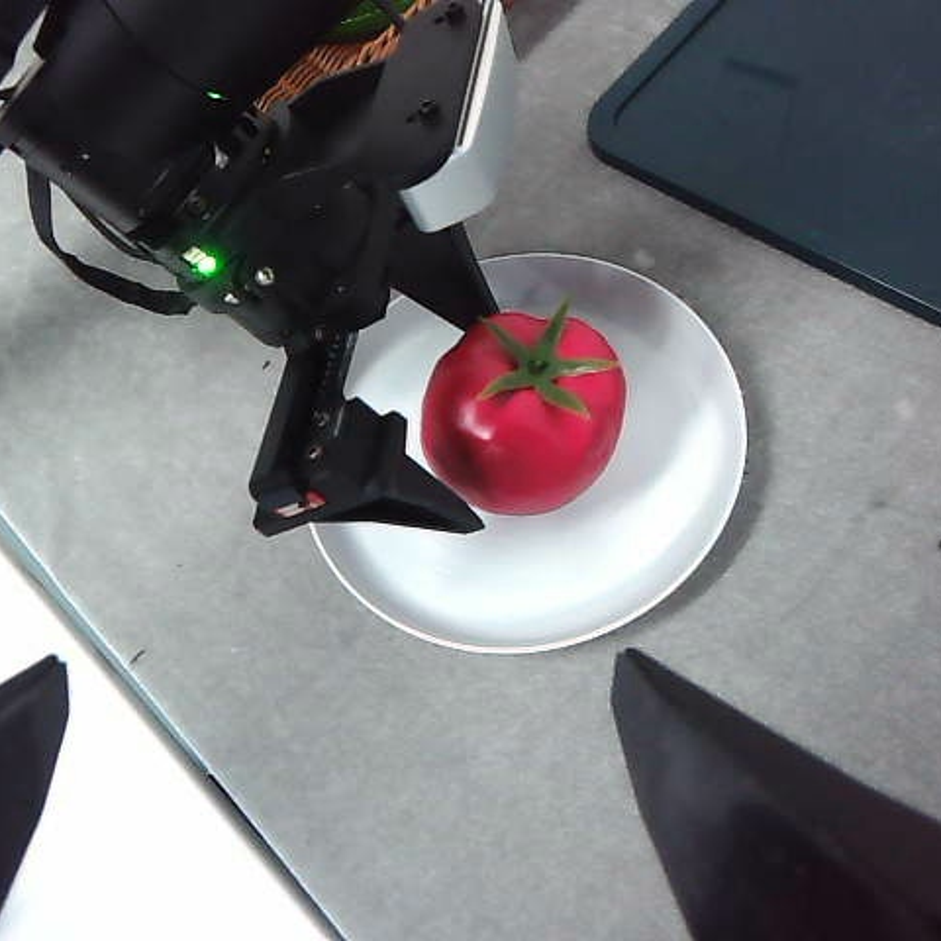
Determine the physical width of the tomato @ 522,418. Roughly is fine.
7 cm
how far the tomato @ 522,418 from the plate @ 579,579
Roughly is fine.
9 cm
